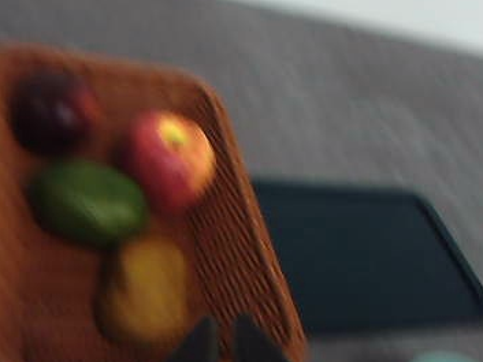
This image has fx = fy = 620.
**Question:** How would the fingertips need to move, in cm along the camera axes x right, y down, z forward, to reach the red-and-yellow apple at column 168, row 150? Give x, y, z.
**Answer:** (-4.2, -5.4, 32.0)

